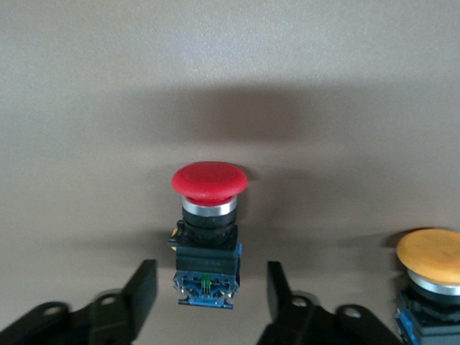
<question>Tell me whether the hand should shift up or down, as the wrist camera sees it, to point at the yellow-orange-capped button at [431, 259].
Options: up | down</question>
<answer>up</answer>
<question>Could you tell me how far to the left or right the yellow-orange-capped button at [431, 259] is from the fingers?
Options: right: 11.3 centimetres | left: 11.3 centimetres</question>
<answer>right: 11.3 centimetres</answer>
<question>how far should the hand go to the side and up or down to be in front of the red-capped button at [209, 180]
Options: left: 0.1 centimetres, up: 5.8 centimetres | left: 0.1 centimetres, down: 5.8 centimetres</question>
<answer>left: 0.1 centimetres, up: 5.8 centimetres</answer>
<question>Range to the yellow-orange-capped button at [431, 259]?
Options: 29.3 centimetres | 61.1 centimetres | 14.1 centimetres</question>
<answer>14.1 centimetres</answer>
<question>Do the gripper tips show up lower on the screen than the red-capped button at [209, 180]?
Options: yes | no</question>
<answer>yes</answer>
